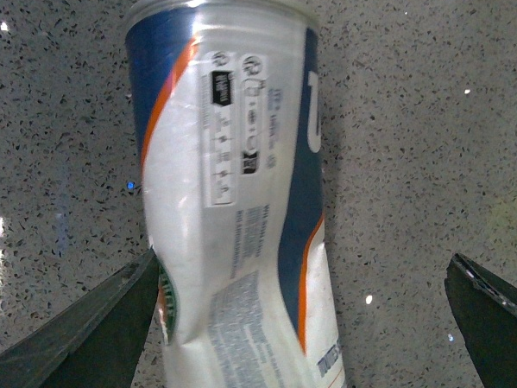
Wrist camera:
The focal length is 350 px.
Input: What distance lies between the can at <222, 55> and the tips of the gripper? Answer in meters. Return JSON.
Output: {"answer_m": 0.062}
